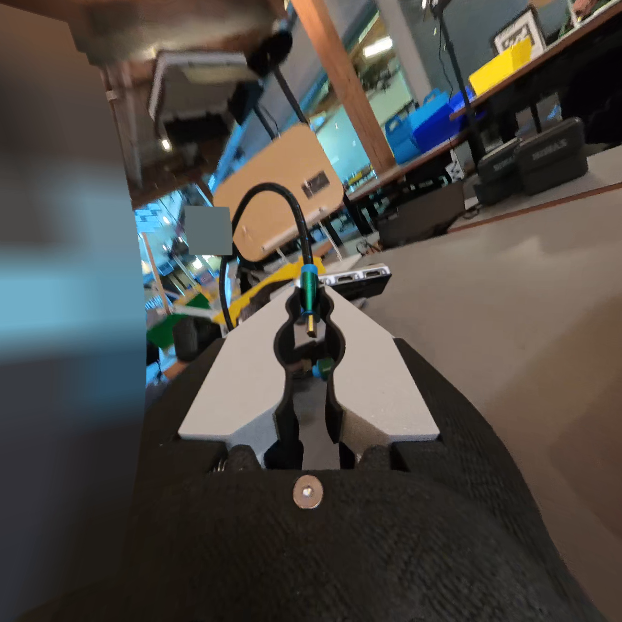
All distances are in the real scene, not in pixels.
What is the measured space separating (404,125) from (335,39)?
1.385 metres

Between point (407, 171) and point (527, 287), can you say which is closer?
point (527, 287)

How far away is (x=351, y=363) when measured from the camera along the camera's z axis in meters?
0.085

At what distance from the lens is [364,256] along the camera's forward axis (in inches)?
28.49

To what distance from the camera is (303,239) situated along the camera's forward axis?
0.155 m

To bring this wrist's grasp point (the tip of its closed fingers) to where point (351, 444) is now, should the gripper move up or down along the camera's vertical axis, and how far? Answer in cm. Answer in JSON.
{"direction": "down", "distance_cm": 5.1}

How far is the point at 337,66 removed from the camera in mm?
2494

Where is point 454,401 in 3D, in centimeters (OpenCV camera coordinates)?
(4.0, 2.5, 7.2)

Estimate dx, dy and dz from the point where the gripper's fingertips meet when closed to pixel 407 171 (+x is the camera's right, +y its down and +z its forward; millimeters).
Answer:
(651, -926, 1608)

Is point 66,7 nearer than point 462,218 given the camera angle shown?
No

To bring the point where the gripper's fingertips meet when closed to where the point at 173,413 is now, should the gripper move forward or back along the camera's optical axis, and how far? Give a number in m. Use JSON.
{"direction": "back", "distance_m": 0.084}

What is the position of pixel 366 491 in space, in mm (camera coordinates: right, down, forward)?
(11, 35, 50)

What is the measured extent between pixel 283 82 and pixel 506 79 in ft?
4.881

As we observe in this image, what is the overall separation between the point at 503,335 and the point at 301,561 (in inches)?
10.63

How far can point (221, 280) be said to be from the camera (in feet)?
0.852

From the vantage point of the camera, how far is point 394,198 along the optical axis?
2.625 metres

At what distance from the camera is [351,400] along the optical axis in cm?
7.3

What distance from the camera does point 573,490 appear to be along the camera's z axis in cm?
13.7

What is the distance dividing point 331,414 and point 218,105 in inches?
44.73

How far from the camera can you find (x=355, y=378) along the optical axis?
0.260ft

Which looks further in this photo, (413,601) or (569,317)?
(569,317)

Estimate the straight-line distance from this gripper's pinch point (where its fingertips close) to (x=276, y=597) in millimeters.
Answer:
128

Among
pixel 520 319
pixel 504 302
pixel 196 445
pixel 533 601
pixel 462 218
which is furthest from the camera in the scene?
pixel 462 218

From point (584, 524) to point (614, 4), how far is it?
65.87 inches

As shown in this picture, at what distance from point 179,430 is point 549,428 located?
8.40 inches

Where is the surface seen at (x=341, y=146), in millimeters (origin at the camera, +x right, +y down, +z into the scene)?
(547, -2937, 4661)

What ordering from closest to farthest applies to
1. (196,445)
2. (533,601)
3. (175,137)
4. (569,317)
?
(533,601) < (196,445) < (569,317) < (175,137)
